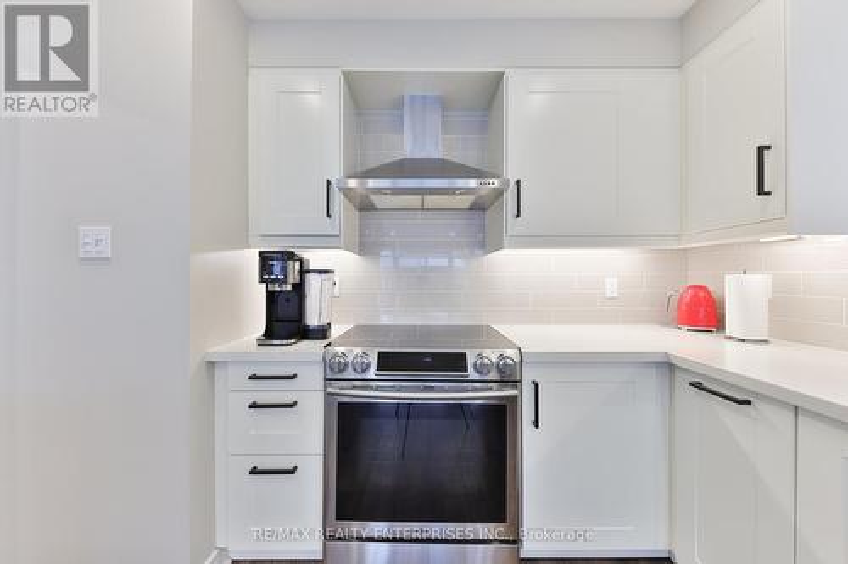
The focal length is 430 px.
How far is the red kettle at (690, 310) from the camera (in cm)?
212.7
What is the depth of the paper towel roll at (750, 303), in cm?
180.1
